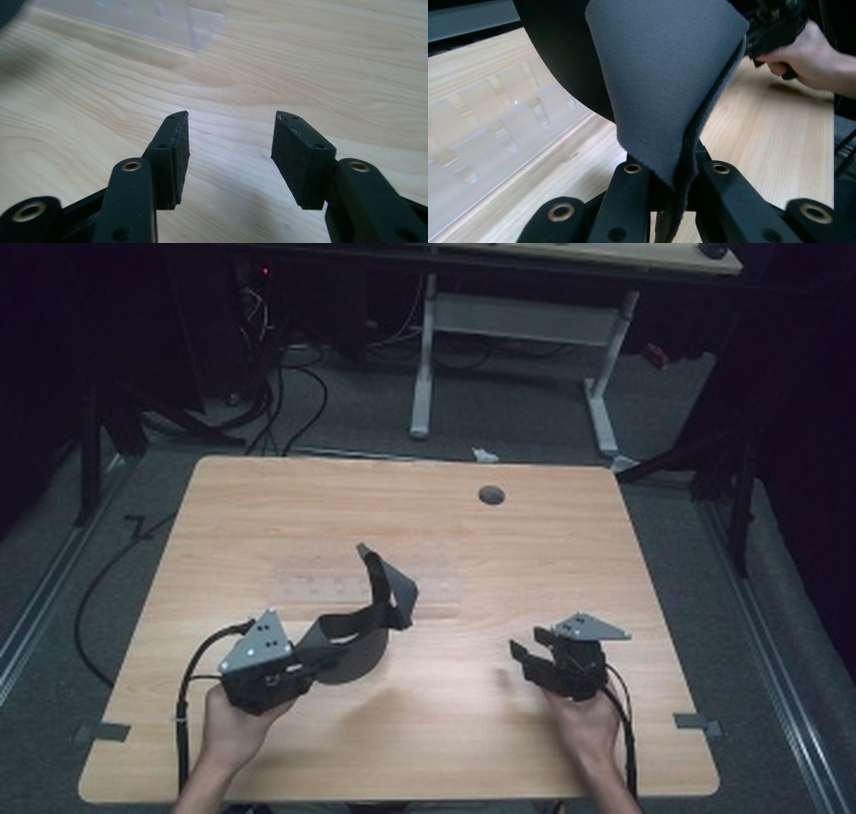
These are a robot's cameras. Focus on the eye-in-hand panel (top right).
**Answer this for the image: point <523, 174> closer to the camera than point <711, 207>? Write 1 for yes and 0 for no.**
0

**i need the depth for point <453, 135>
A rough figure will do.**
9 inches

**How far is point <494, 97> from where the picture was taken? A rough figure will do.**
9 inches

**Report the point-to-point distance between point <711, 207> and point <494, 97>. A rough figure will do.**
10 inches

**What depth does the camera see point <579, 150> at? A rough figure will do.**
10 inches

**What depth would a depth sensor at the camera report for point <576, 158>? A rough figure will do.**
9 inches

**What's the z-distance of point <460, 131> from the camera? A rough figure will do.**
9 inches

